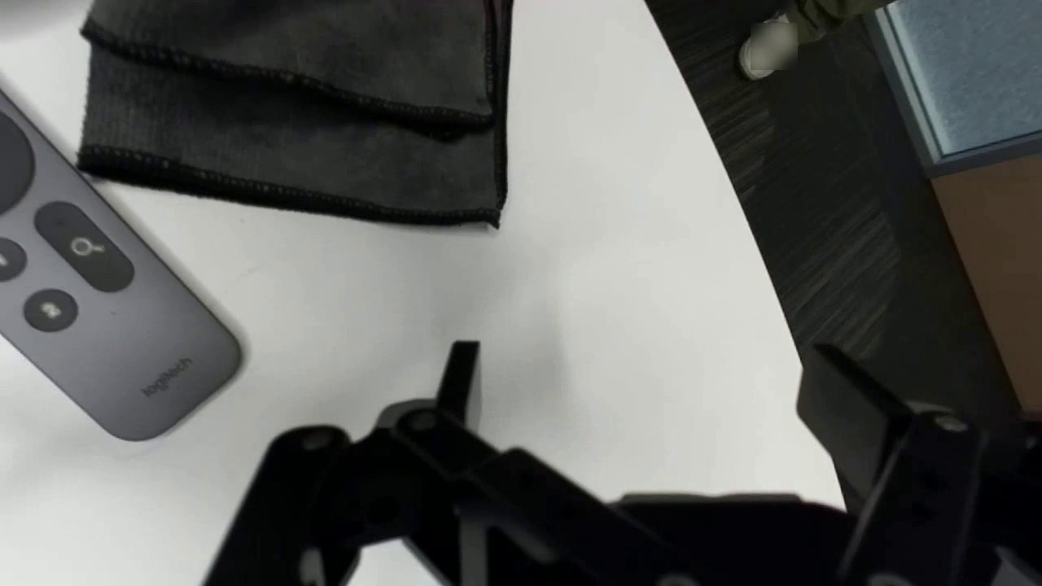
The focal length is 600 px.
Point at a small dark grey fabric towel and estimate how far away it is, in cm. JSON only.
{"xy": [295, 104], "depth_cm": 21.3}
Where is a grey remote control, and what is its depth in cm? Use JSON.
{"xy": [107, 322], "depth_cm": 18.6}
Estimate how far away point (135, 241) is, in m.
0.192
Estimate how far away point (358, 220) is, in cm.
23.7
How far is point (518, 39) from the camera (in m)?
0.284
